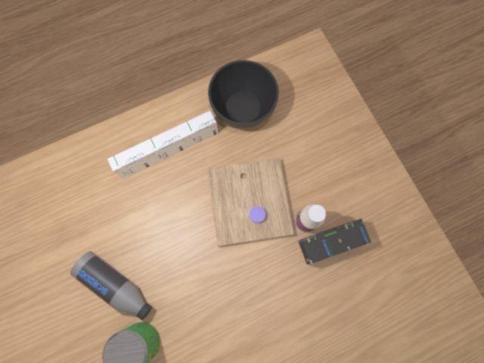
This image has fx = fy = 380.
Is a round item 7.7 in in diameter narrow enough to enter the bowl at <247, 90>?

No

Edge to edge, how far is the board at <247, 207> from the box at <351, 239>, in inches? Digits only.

0.6

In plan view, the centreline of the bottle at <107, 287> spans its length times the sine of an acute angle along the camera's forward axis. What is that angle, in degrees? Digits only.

35

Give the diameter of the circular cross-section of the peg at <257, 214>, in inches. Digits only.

1.3

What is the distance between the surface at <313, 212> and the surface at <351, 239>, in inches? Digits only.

4.7

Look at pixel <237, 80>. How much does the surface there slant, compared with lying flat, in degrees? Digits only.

58

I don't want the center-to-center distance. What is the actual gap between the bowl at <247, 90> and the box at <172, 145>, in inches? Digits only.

0.2

